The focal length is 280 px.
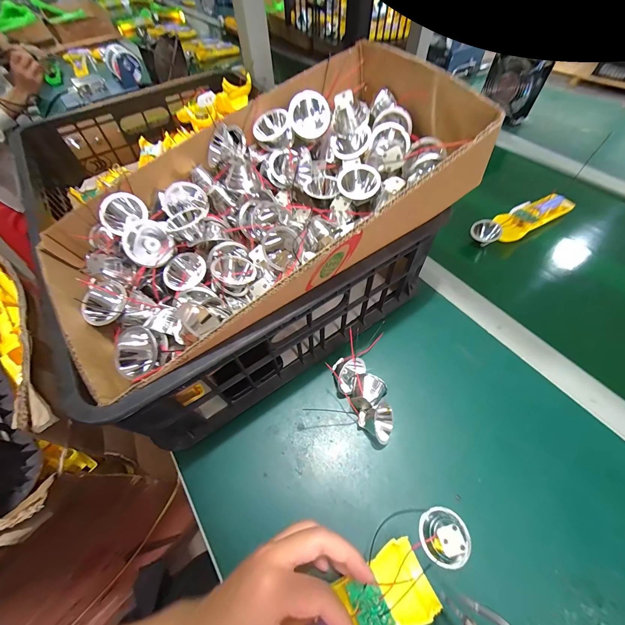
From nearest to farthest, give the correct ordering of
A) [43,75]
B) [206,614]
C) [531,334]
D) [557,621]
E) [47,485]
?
[206,614]
[557,621]
[47,485]
[531,334]
[43,75]

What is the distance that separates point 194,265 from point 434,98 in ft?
0.993

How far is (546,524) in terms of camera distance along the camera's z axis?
266 millimetres

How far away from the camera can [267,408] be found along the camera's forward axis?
1.099 ft

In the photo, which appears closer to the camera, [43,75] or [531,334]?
[531,334]

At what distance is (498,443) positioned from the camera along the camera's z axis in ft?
0.987

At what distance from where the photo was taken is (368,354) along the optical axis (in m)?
0.366

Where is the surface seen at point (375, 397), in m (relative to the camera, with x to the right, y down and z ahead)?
(0.068, 0.093, 0.308)

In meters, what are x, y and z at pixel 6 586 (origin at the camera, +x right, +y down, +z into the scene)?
(-0.339, 0.304, 0.314)

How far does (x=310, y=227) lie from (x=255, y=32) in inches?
16.99

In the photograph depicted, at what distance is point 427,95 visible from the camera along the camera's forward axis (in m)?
0.293

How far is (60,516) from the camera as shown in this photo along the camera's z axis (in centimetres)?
34.4

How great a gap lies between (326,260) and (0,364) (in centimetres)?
46.4

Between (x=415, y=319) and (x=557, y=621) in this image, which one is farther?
(x=415, y=319)

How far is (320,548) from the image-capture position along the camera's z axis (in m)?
0.212

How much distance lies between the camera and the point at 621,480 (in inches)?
10.78

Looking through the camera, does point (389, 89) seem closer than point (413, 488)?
No

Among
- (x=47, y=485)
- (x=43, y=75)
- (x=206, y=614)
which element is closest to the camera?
(x=206, y=614)

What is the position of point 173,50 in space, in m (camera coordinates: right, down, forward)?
(-0.378, -0.715, 0.773)

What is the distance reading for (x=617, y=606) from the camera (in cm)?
23.2

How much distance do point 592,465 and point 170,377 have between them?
40.6 cm

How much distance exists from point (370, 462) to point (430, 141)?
337 millimetres

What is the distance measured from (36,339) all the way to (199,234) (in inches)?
10.54
